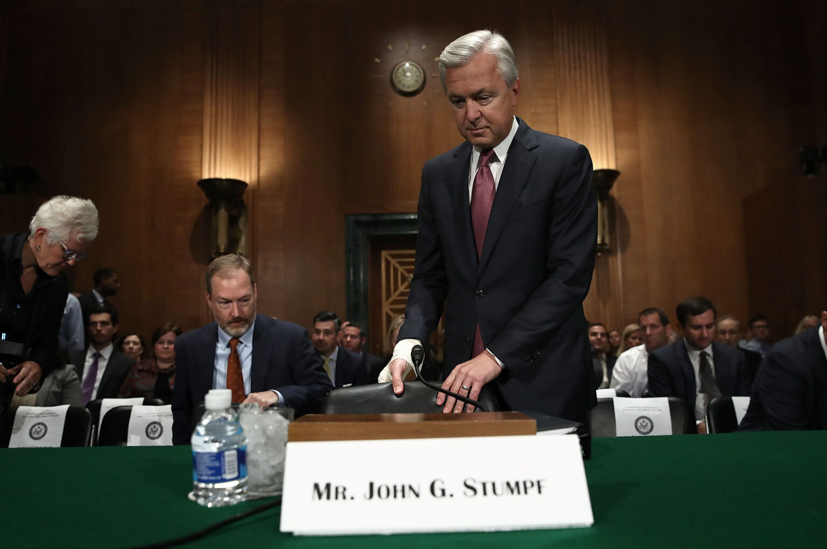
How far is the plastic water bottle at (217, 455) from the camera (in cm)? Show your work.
Edge pixels: (218, 389), (217, 506)
Real size across the line of sight ~ 15.4 cm
Size in pixels = sqrt((218 - 217)**2 + (506 - 389)**2) = 117 px
Focal length ~ 690 px
Distance from the camera = focal length * real size / size in pixels = 690 * 15.4 / 117 = 90.8 cm
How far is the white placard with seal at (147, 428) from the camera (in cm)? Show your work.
Edge pixels: (128, 425), (172, 425)
Real size across the line of sight ~ 18.3 cm
Size in pixels = 172 - 128 = 44 px
Distance from the camera = focal length * real size / size in pixels = 690 * 18.3 / 44 = 287.0 cm
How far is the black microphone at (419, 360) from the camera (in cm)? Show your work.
Edge pixels: (413, 345), (481, 411)
Real size across the line of sight ~ 17.0 cm
Size in pixels = sqrt((481 - 413)**2 + (411 - 345)**2) = 95 px
Distance from the camera = focal length * real size / size in pixels = 690 * 17.0 / 95 = 123.5 cm
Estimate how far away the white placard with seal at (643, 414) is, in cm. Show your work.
Edge pixels: (614, 416), (670, 417)
Real size across the line of sight ~ 23.5 cm
Size in pixels = sqrt((670 - 614)**2 + (417 - 416)**2) = 56 px
Distance from the camera = focal length * real size / size in pixels = 690 * 23.5 / 56 = 289.6 cm
